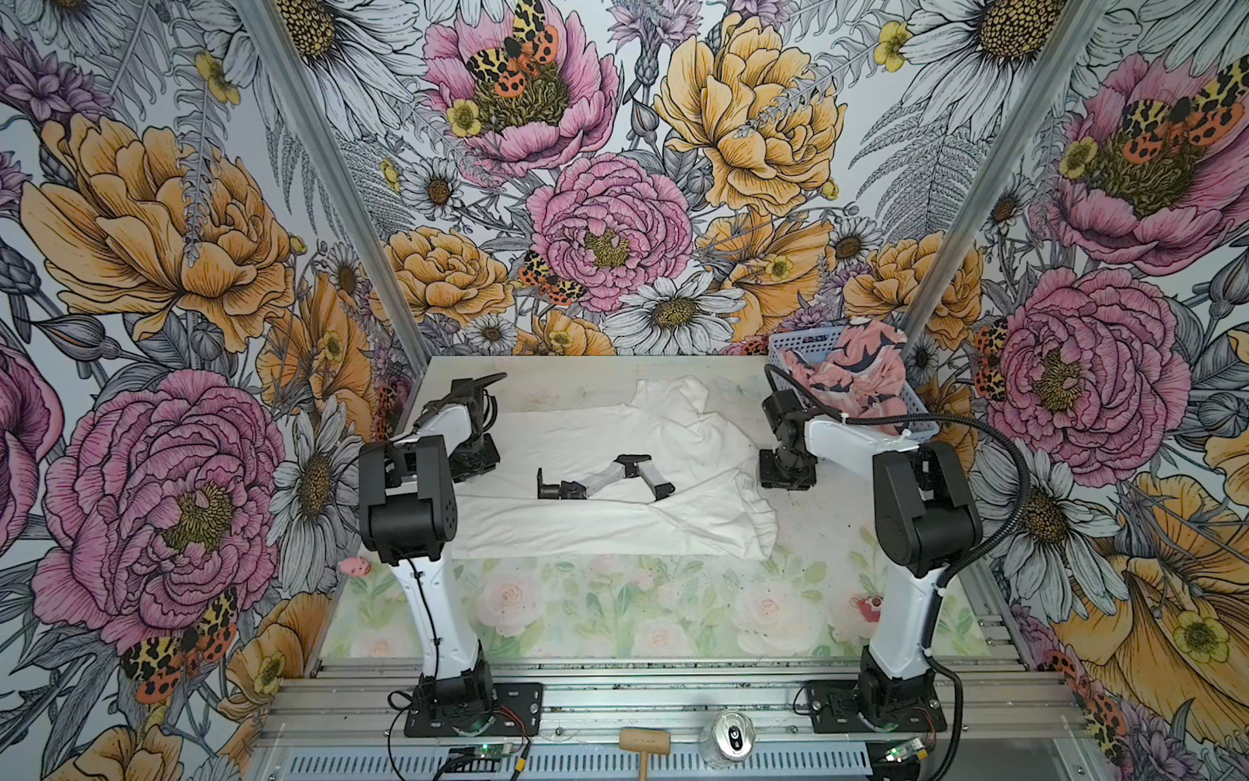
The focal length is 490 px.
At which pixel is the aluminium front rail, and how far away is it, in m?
(333, 705), 0.781 m
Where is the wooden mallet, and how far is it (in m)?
(649, 737), 0.716 m
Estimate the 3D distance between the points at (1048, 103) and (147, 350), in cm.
132.1
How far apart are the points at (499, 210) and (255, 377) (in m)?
0.514
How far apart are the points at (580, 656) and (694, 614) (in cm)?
20.2
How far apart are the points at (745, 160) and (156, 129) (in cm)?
84.0
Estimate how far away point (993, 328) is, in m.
0.936
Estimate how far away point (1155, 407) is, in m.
0.648
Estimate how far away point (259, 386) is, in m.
0.740
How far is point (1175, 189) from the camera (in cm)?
61.9
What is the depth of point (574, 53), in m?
0.783
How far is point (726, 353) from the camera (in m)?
1.274
